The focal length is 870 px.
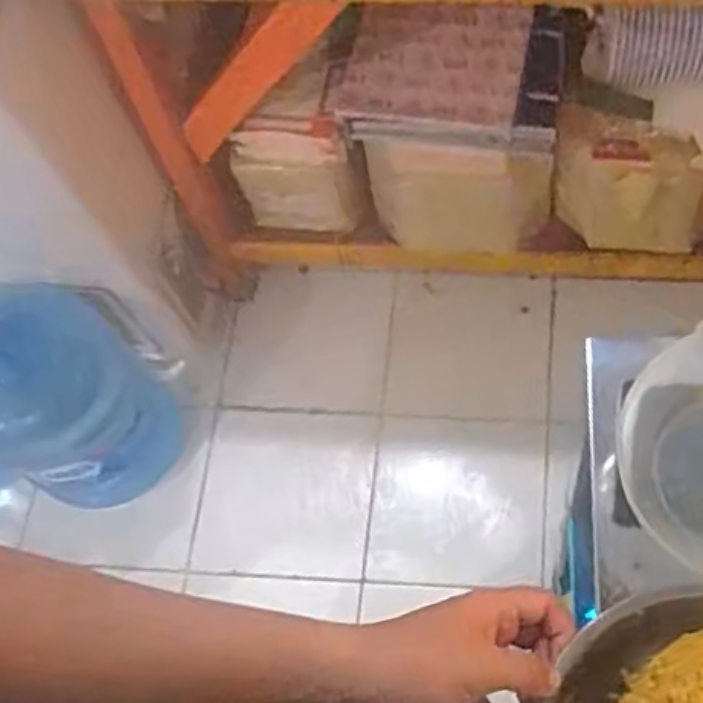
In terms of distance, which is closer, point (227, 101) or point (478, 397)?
point (227, 101)

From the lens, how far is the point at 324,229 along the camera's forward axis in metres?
1.40

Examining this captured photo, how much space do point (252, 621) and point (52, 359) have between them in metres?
0.89

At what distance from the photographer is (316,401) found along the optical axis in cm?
155.7

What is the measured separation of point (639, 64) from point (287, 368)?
0.76m

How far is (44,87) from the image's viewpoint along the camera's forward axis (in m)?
1.18

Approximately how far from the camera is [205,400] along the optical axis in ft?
5.13

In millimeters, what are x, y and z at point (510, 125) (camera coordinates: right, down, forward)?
(215, -299, 1166)

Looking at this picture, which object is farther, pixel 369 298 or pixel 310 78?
pixel 369 298

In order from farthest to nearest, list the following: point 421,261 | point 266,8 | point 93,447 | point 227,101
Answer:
point 421,261 → point 93,447 → point 227,101 → point 266,8

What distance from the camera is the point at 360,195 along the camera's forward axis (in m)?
1.33

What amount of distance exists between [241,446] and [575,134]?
30.84 inches

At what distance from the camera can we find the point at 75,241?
1.43 m

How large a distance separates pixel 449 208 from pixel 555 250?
18.5cm

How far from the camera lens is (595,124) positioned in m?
1.17

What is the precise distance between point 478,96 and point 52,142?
580 millimetres

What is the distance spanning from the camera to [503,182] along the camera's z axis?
124.7 centimetres

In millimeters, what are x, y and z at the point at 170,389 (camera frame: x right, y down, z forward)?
(-303, 69, 1558)

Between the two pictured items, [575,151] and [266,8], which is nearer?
[266,8]

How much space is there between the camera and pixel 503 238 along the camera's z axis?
1.35m

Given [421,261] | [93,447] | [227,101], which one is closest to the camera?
[227,101]

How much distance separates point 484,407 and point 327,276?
345mm

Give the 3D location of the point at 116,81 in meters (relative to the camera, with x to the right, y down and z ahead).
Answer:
(-0.279, -0.328, 1.151)
